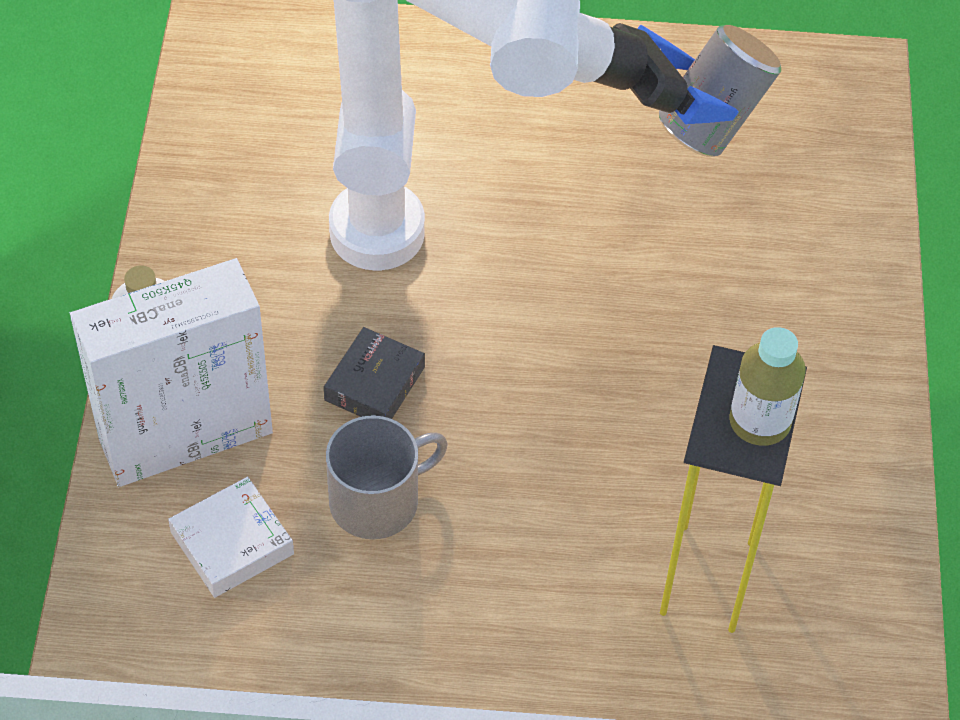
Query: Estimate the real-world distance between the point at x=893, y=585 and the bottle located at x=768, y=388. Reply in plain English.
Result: I'd say 0.41 metres.
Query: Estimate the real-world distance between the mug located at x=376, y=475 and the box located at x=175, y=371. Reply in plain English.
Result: I'd say 0.24 metres.
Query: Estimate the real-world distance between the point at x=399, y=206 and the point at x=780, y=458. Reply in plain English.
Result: I'd say 0.59 metres.
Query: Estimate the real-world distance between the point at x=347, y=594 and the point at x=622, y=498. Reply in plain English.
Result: I'd say 0.29 metres.
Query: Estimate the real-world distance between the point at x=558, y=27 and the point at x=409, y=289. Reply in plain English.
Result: I'd say 0.45 metres.
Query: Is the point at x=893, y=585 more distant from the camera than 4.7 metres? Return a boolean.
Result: false
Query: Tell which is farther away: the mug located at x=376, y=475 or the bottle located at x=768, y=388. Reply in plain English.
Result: The mug is the more distant one.
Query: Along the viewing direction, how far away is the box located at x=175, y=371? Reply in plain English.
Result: The box located at x=175, y=371 sits about 1.95 metres away.
